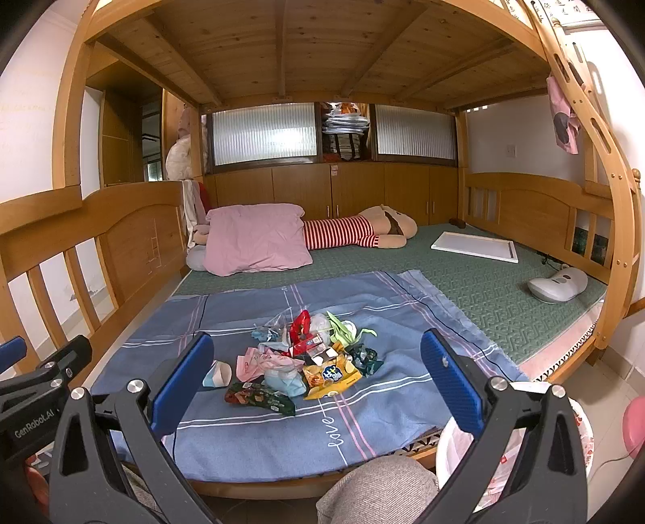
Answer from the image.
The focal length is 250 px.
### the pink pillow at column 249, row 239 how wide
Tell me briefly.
The real width of the pink pillow at column 249, row 239 is roughly 0.48 m.

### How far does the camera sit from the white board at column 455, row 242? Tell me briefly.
The distance from the camera to the white board at column 455, row 242 is 1.29 m.

